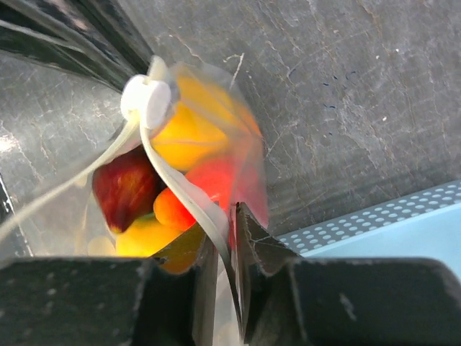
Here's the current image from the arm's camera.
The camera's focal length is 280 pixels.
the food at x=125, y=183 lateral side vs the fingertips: left
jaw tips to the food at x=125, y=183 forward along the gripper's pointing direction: 0.04 m
